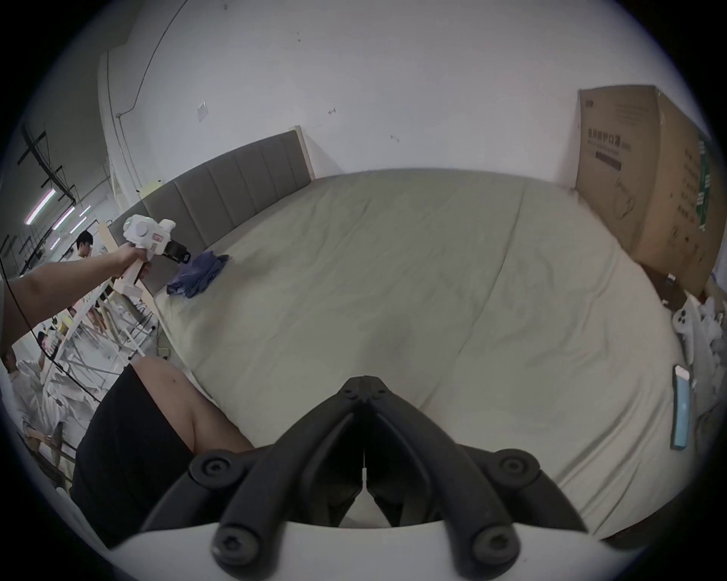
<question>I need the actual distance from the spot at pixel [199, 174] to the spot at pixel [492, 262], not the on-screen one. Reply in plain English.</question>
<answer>roughly 109.2 cm</answer>
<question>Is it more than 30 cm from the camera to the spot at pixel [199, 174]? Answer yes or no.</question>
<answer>Yes</answer>
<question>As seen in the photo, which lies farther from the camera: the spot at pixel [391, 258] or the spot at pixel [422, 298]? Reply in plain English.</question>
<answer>The farther one is the spot at pixel [391, 258].</answer>
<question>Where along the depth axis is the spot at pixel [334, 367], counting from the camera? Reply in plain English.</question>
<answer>Depth: 27.1 cm.</answer>
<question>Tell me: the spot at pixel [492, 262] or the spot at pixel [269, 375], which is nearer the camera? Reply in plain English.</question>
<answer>The spot at pixel [269, 375] is the nearer one.</answer>
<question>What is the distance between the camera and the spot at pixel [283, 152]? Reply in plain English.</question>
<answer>About 101.3 cm from the camera.</answer>
